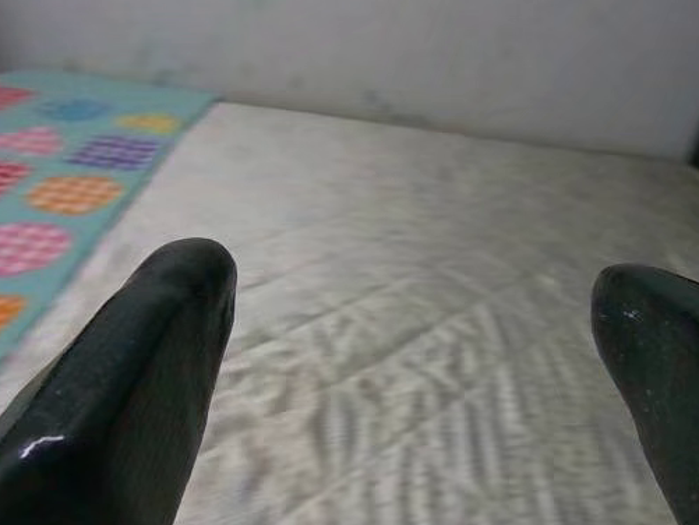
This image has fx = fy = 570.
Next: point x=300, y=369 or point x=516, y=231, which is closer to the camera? Point x=300, y=369
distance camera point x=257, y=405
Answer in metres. Approximately 0.555 metres
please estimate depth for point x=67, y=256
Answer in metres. Approximately 0.733 metres
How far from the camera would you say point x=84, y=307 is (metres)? Approximately 0.654 metres
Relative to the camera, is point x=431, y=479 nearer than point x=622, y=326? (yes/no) No
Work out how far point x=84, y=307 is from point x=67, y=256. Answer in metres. Approximately 0.113 metres
